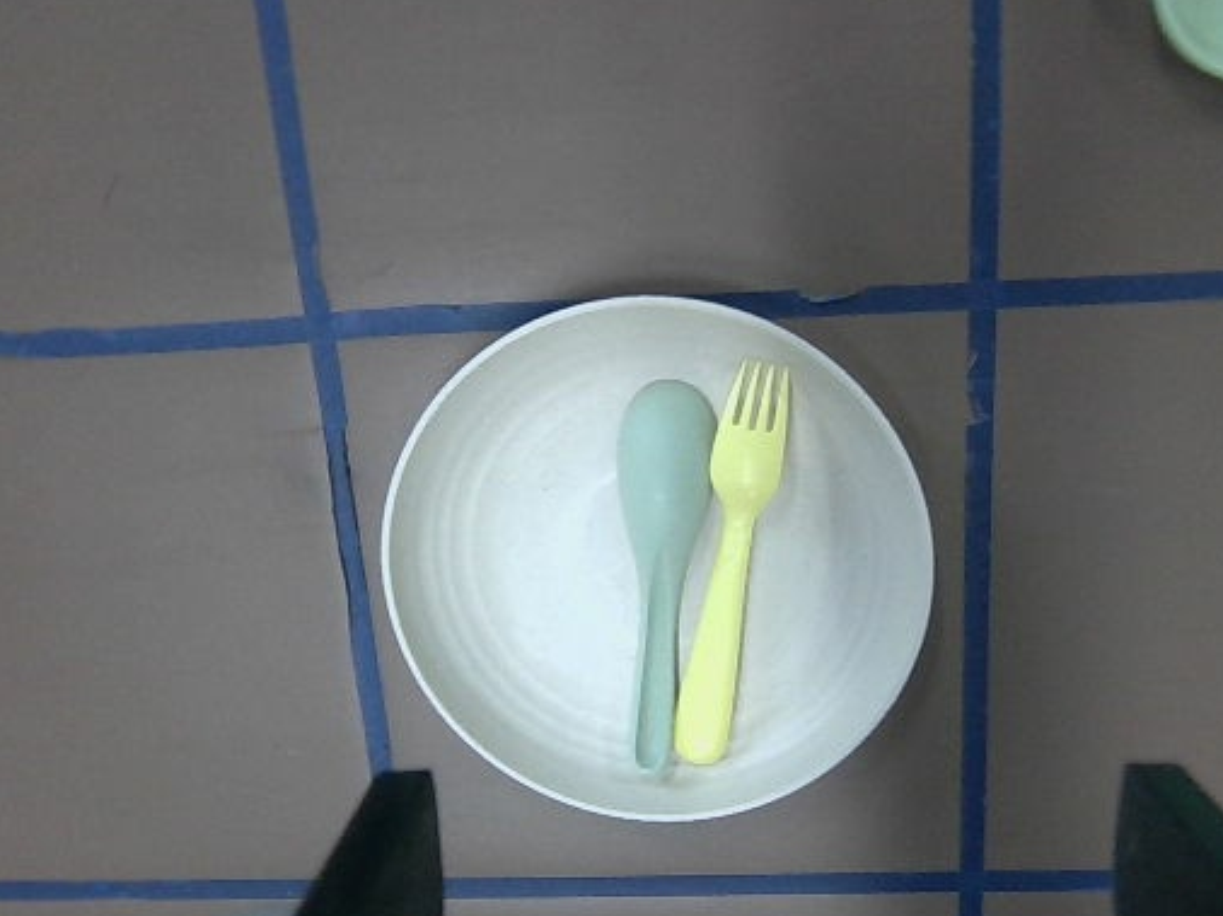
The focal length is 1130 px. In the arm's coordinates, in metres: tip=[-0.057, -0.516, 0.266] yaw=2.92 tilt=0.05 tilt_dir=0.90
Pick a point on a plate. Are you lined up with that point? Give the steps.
Plate: at (511, 574)
Spot straight below the gripper: (757, 455)
Gap right in the picture ≈ -0.096 m
Gap up in the picture ≈ -0.049 m
Picture right, in the arm's axes = (cos(yaw), sin(yaw)) = (cos(2.92), sin(2.92)) = (-0.976, 0.220)
Picture up, in the arm's axes = (-sin(yaw), cos(yaw)) = (-0.220, -0.976)
Move = gap right × picture right + gap up × picture up = -0.096 × (-0.976, 0.220) + (-0.049) × (-0.220, -0.976) = (0.104, 0.027) m
Goal = tip + move = (-0.057, -0.516) + (0.104, 0.027) = (0.047, -0.489) m
Distance to move = √(0.104² + 0.027²) = 0.107 m
Lined up (within 0.02 m)? 0.107 ≥ 0.02, so no
